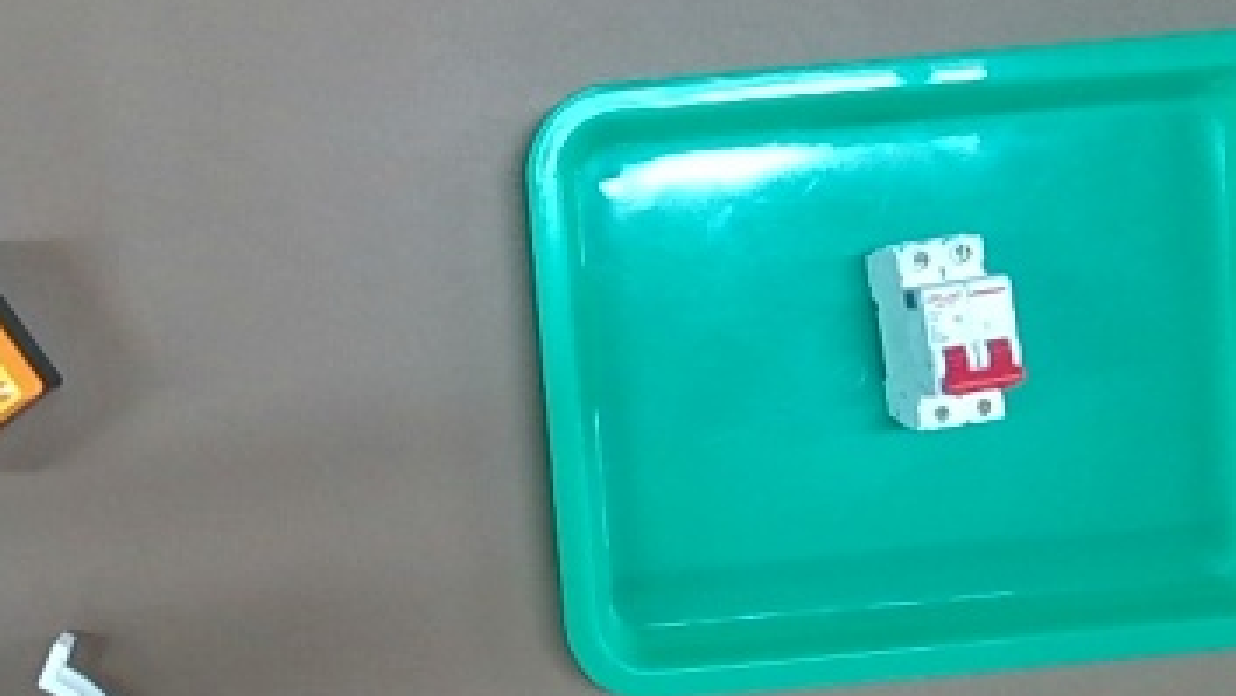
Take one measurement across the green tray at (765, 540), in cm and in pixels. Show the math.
Actual size: about 26.0 cm
Edge pixels: (911, 62), (966, 668)
Size in the image = sqrt((966 - 911)^2 + (668 - 62)^2) = 608 px
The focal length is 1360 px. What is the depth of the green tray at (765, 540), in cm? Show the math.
Distance = focal length * actual size / size in the image = 1360 * 26.0 / 608 = 58.2 cm
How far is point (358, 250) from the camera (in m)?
0.596
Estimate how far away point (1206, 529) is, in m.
0.606
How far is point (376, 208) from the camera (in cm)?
59.5
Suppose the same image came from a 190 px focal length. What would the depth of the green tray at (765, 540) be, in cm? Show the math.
Distance = focal length * actual size / size in the image = 190 * 26.0 / 608 = 8.1 cm
